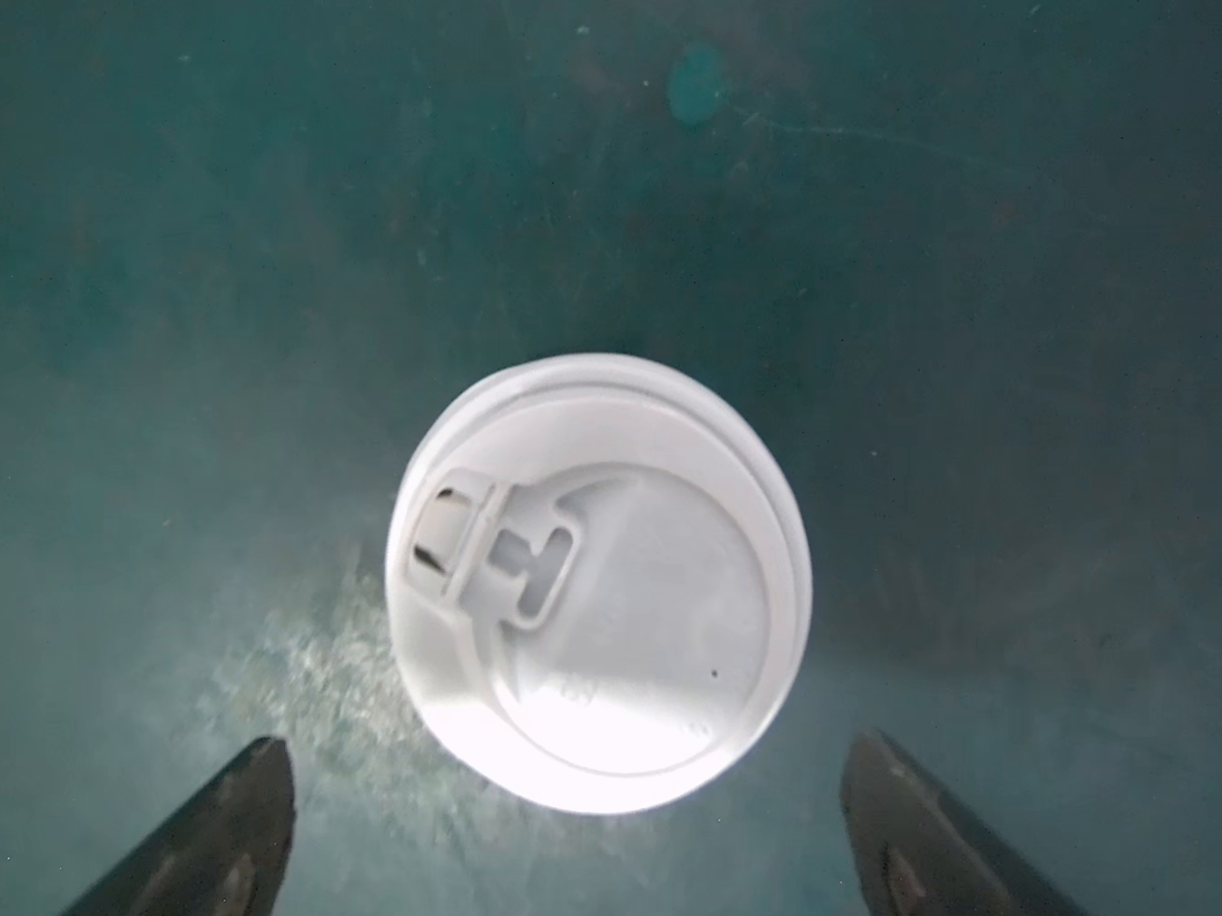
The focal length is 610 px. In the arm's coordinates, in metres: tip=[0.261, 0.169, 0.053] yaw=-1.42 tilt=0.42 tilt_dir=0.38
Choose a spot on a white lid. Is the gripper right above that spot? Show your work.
White lid: pixel (560, 585)
Spot straight below the gripper: (561, 710)
Error right in the picture ~ -0.001 m
Error up in the picture ~ 0.022 m
Picture right, in the arm's axes = (cos(yaw), sin(yaw)) = (cos(-1.42), sin(-1.42)) = (0.150, -0.989)
Picture up, in the arm's axes = (-sin(yaw), cos(yaw)) = (0.989, 0.150)
Move = error right * picture right + error up * picture up = -0.001 * (0.150, -0.989) + 0.022 * (0.989, 0.150) = (0.022, 0.004) m
Goal = tip + move = (0.261, 0.169) + (0.022, 0.004) = (0.283, 0.173) m
Length of the move = sqrt(0.022**2 + 0.004**2) = 0.022 m
Lined up (within 0.02 m)? 0.022 >= 0.02, so no
